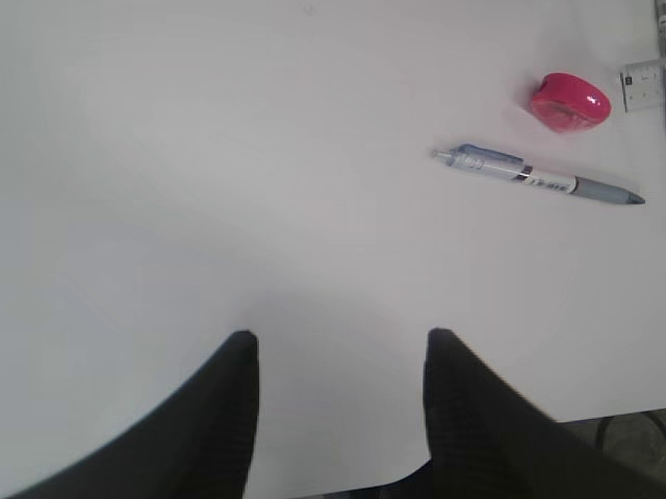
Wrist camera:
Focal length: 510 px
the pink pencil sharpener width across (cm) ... 4
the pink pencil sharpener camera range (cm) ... 29
